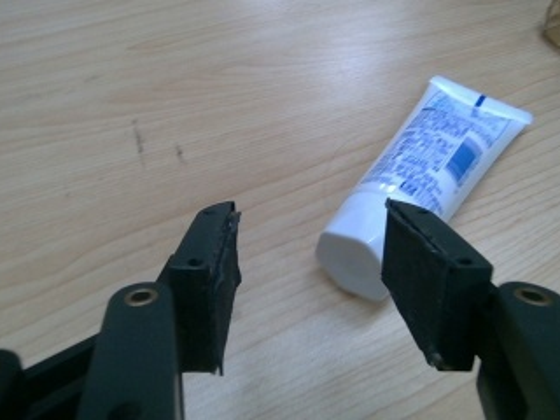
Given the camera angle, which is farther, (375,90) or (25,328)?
(375,90)

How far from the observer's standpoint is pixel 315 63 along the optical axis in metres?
0.266

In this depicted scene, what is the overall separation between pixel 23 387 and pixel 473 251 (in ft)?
0.271

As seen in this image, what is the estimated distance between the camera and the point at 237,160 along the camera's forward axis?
215 millimetres

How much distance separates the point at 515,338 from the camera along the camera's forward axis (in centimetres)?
6.0

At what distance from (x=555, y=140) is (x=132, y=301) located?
0.816 feet

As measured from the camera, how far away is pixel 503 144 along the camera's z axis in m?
0.202

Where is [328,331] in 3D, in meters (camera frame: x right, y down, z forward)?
(0.020, 0.051, 0.160)

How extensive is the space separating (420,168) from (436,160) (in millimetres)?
11

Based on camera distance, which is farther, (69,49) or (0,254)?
(69,49)

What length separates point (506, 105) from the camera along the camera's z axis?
8.85 inches

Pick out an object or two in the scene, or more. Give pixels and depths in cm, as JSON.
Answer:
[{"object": "tube", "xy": [426, 175], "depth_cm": 16.1}]

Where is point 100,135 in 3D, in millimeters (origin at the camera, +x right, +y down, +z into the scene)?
(-109, -45, 227)

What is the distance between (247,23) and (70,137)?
0.159 m

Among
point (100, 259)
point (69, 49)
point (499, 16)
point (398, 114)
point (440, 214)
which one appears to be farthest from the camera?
point (499, 16)

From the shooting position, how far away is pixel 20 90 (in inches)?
9.94

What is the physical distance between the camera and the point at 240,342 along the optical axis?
0.516 ft

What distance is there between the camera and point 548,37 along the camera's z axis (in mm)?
278
